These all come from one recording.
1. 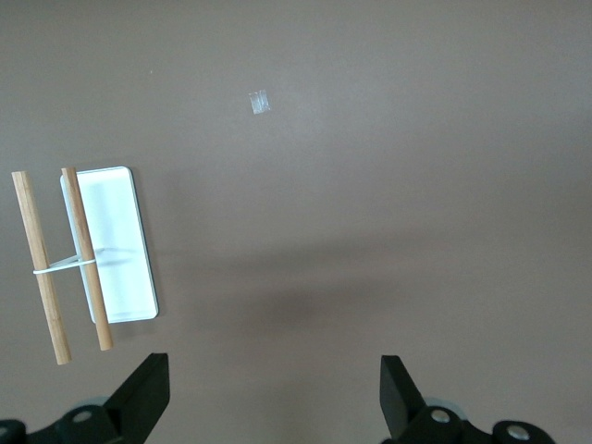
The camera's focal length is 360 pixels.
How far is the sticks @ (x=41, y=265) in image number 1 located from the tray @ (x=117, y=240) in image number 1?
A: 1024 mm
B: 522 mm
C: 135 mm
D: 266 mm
C
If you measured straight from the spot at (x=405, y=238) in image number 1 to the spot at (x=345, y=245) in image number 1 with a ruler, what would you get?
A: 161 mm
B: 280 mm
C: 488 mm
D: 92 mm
D
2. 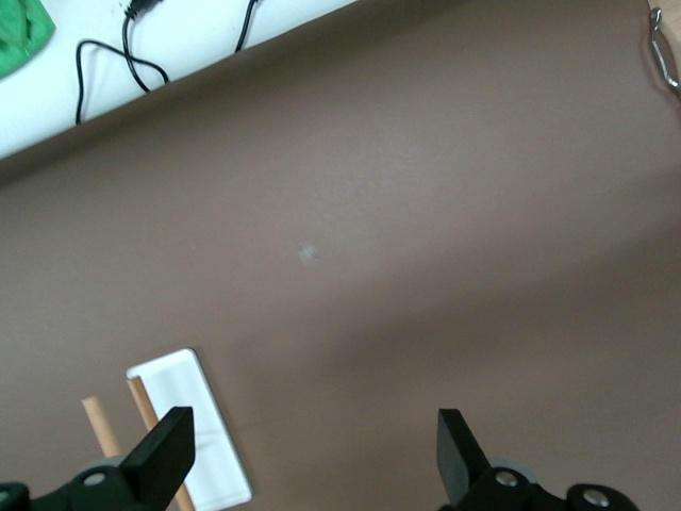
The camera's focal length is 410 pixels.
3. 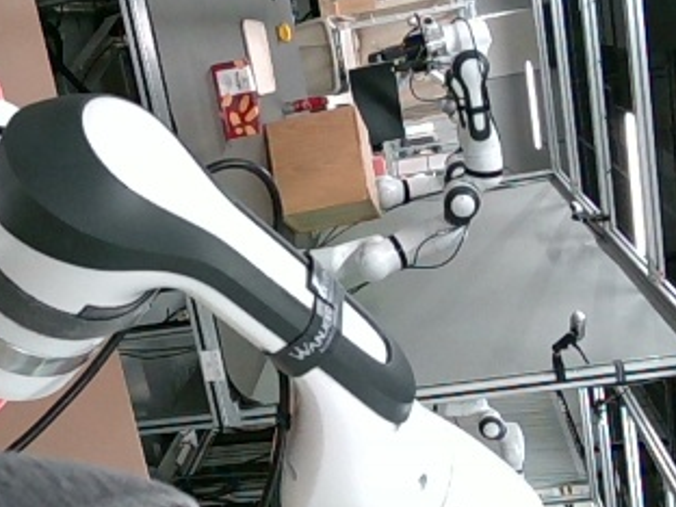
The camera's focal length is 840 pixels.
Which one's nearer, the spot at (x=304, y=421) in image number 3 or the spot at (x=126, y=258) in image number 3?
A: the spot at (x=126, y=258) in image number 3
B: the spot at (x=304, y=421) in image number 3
A
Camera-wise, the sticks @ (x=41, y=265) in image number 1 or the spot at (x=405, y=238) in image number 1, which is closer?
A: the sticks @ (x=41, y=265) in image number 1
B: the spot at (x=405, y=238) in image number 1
A
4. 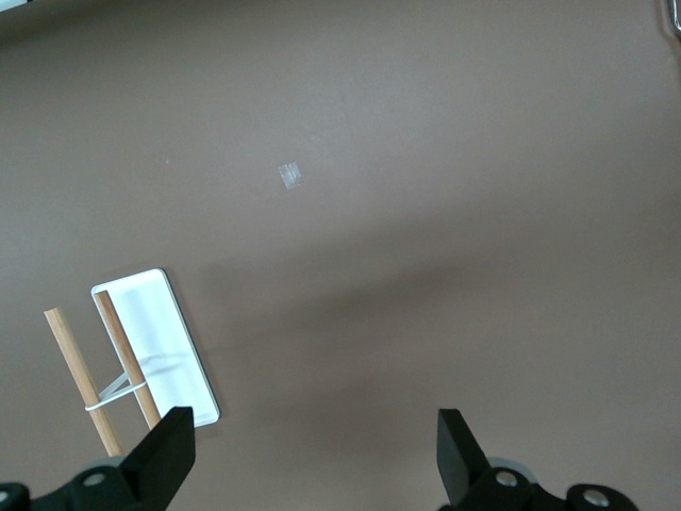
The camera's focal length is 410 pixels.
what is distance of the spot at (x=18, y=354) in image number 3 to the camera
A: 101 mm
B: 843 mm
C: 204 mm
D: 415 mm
D
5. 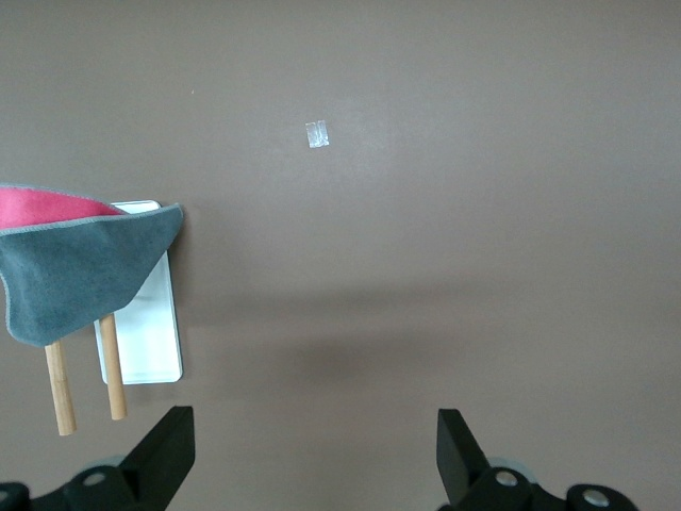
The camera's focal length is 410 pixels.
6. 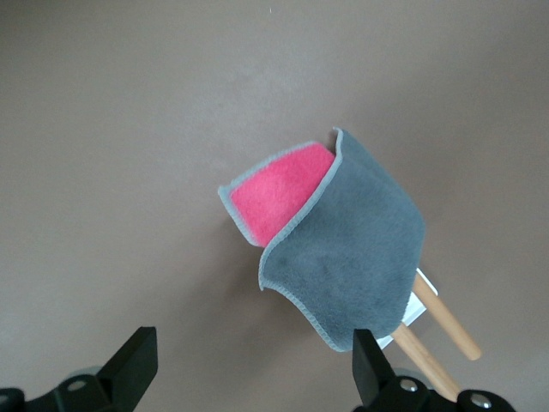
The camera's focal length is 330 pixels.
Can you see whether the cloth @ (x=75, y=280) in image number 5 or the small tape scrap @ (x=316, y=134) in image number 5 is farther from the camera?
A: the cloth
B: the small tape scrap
B
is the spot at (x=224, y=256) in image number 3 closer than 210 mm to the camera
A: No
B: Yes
A
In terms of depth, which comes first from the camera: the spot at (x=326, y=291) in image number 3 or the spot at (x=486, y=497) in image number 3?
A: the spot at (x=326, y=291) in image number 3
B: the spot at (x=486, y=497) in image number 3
A
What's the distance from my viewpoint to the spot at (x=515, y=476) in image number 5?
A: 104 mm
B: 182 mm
A
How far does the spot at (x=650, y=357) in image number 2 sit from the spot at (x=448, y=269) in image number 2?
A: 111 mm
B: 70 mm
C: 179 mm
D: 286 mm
D
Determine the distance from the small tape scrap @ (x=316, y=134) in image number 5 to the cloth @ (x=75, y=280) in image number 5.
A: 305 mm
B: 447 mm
A
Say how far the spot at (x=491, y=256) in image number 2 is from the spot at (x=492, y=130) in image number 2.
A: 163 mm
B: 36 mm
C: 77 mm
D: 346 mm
A
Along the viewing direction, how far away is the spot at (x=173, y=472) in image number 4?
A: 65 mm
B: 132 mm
B
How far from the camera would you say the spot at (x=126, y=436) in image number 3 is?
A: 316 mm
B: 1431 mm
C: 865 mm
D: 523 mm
B
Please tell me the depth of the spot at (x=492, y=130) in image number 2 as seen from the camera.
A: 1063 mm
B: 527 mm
B
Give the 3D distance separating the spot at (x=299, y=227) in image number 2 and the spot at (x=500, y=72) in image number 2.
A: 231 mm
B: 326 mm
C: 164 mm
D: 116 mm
B
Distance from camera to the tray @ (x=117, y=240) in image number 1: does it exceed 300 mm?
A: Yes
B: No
A
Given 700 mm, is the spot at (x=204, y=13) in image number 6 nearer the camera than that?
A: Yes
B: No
A
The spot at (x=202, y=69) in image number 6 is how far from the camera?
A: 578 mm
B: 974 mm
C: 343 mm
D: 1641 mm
C
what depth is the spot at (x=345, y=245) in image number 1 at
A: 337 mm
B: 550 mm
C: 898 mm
B
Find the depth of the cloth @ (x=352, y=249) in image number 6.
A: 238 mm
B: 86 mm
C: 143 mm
A
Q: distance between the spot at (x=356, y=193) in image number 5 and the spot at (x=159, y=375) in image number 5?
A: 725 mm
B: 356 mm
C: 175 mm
B
